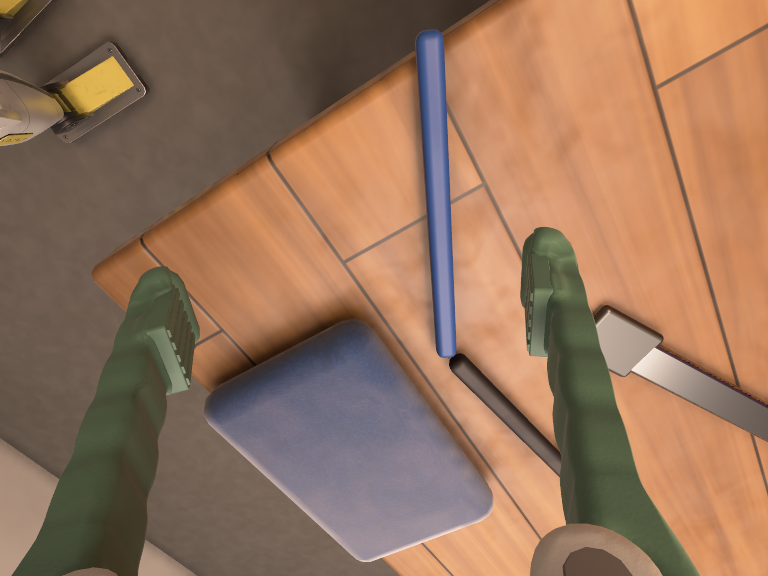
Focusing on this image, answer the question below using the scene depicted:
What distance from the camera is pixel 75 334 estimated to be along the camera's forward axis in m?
1.229

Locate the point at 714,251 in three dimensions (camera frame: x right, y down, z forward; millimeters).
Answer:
(212, -23, 294)

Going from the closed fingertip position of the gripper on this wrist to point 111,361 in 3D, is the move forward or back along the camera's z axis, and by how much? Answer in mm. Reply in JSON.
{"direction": "back", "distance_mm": 50}

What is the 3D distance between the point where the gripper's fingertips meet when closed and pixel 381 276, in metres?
0.123

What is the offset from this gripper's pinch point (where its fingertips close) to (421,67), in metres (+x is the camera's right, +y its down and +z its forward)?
(0.029, -0.108, 0.052)

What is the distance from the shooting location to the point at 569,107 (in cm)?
25.0

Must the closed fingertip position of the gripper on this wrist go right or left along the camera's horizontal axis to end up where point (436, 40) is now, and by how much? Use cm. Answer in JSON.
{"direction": "right", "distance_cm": 3.6}

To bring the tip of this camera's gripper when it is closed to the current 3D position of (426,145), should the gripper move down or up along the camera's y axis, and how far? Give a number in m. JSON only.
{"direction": "up", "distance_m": 0.075}

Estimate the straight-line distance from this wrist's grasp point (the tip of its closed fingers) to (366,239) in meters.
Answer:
0.114

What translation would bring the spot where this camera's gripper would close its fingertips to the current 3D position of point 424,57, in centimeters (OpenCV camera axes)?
(3.1, -11.2, 4.9)

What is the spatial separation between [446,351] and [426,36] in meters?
0.189

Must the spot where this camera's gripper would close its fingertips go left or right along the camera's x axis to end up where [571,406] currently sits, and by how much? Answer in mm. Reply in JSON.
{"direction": "right", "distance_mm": 51}

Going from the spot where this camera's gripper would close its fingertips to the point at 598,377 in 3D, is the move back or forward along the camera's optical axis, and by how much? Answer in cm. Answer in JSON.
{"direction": "back", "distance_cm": 7.4}

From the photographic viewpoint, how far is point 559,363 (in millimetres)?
111

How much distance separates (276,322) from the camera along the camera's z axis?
12.42 inches

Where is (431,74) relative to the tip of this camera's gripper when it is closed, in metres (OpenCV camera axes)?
(0.035, -0.105, 0.052)

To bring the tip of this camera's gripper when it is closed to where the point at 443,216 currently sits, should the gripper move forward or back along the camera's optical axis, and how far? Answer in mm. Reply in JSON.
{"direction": "forward", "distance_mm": 89}

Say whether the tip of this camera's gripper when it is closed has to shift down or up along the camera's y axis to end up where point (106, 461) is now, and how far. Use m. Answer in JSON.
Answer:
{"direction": "down", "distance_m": 0.038}
